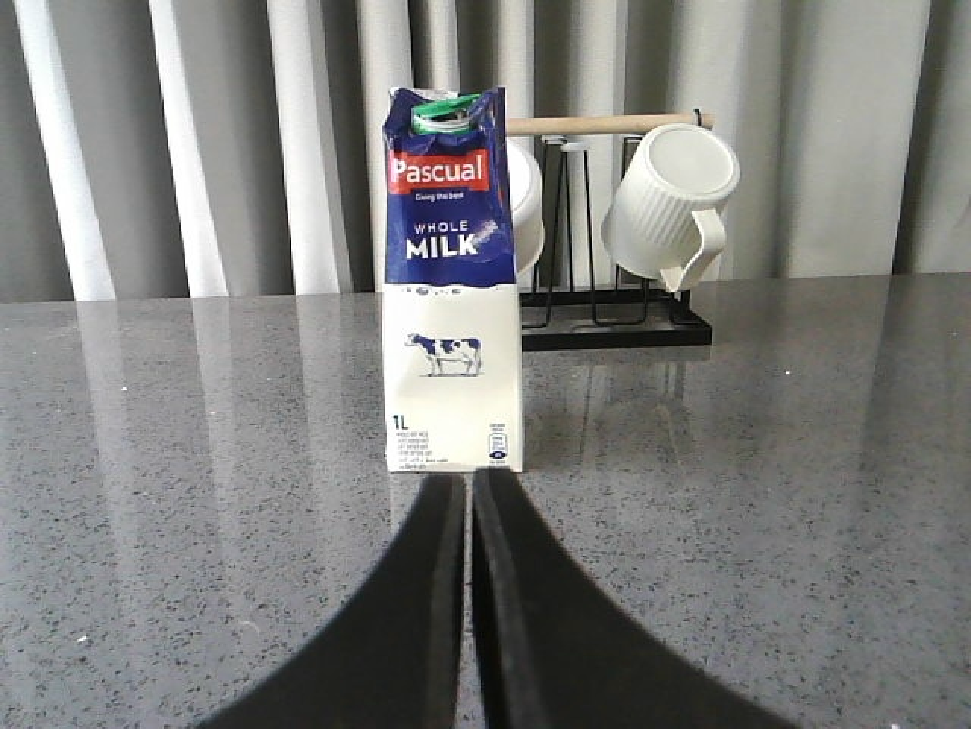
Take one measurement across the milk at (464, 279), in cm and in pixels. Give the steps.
Physical size ≈ 6.5 cm
Endpoints: (385, 282), (516, 278)
Size in pixels = √((516 - 385)² + (282 - 278)²) = 131 px
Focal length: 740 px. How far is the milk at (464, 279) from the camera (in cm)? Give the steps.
Distance from the camera = focal length · physical size / size in pixels = 740 · 6.5 / 131 = 36.7 cm
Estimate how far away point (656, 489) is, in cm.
39.1
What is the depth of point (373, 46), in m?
0.689
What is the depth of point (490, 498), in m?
0.100
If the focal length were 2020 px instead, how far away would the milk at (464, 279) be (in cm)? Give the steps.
Distance from the camera = focal length · physical size / size in pixels = 2020 · 6.5 / 131 = 100.2 cm
